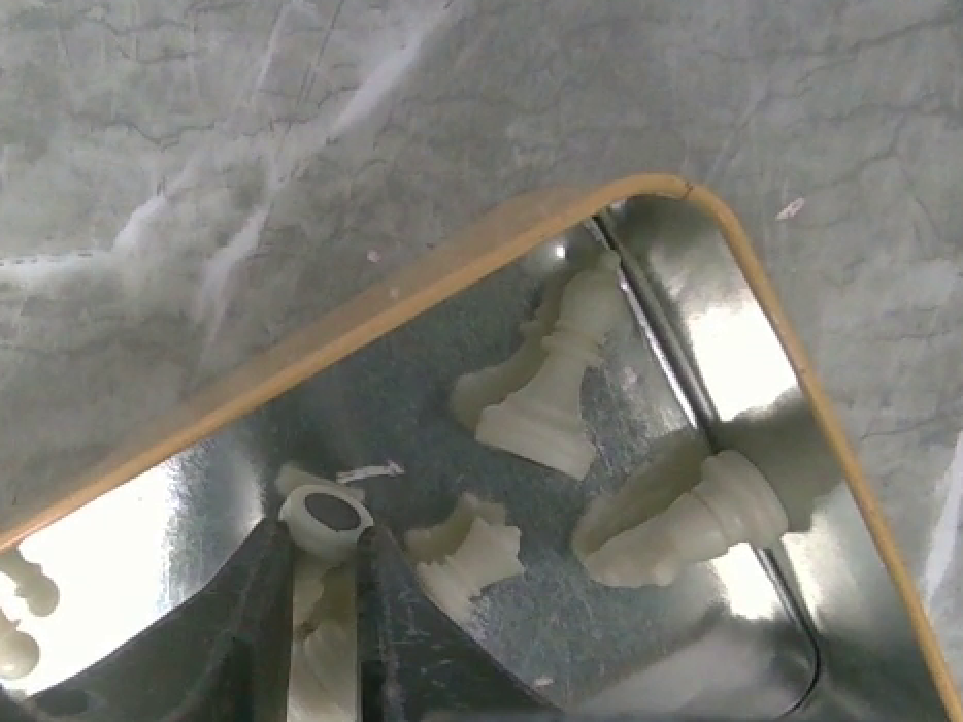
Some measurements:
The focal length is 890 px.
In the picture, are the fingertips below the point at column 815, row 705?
No.

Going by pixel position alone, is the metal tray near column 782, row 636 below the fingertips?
Yes.

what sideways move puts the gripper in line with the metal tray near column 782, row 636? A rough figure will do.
0.09 metres right.

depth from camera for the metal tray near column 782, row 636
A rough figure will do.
0.17 metres.

